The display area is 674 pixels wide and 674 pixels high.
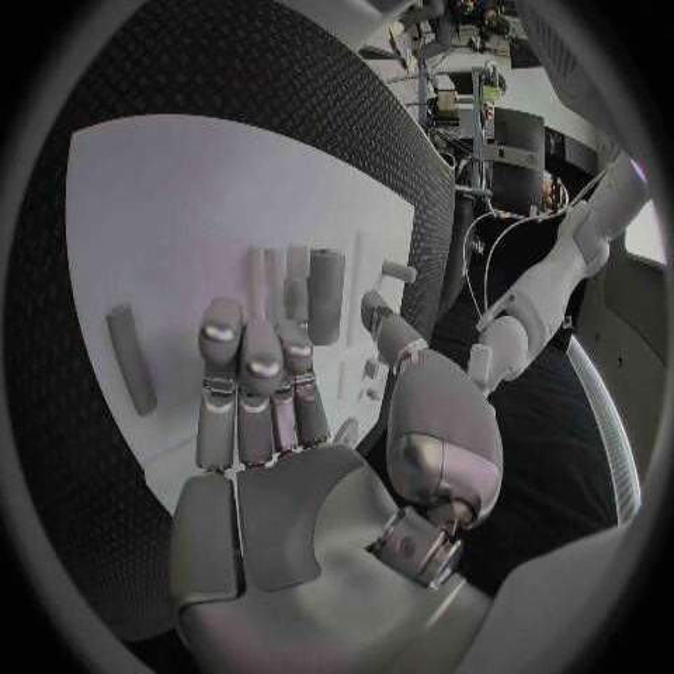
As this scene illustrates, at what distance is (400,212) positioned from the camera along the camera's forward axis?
0.24 m

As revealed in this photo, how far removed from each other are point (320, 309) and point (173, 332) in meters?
0.10

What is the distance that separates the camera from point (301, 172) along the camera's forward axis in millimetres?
122

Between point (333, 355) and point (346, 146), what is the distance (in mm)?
179

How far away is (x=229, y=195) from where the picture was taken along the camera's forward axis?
9.3cm

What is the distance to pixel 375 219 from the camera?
20.4cm

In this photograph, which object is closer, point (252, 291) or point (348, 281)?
point (252, 291)

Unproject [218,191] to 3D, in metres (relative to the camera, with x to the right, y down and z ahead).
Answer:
(-0.068, -0.069, 0.087)

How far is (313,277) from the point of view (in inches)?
5.29

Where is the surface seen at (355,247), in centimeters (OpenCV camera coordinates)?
(2.5, -7.5, 19.0)

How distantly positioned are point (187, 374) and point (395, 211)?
0.28 meters

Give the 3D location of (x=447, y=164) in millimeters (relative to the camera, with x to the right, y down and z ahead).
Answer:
(308, -367, 369)

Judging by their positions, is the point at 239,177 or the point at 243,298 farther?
the point at 243,298

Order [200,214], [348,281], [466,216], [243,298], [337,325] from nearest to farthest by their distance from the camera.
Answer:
[200,214]
[243,298]
[337,325]
[348,281]
[466,216]

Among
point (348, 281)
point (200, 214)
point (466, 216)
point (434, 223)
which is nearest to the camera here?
point (200, 214)

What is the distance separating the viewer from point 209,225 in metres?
0.09

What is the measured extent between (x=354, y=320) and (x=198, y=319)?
0.17 meters

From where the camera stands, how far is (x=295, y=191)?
12.4 centimetres

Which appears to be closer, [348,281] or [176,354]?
[176,354]

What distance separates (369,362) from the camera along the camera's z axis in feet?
0.88

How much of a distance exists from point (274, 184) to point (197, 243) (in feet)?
0.20

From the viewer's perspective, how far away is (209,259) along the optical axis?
9.6 centimetres

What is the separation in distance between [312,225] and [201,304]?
0.10 meters
